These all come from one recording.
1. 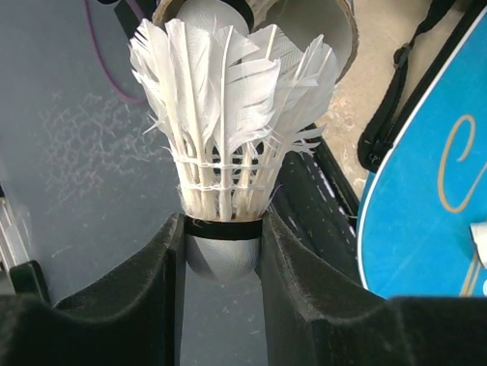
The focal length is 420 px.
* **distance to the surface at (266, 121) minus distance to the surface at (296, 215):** -28 centimetres.
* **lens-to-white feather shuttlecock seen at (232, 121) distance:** 12 centimetres.
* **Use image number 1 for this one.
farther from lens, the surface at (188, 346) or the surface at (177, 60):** The surface at (188, 346).
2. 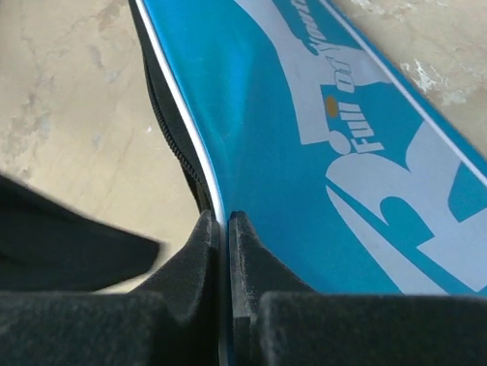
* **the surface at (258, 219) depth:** 15 centimetres.
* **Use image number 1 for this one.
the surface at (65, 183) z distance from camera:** 58 centimetres.
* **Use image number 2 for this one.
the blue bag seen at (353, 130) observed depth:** 23 centimetres.
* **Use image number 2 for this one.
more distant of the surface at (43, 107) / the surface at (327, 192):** The surface at (43, 107).
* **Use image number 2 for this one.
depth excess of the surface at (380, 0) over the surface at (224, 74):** 10 centimetres.
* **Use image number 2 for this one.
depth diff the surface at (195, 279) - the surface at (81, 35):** -39 centimetres.
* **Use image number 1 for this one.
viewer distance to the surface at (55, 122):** 58 centimetres.
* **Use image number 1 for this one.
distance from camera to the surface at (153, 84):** 12 centimetres.
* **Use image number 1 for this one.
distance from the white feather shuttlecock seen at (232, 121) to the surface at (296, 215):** 29 centimetres.
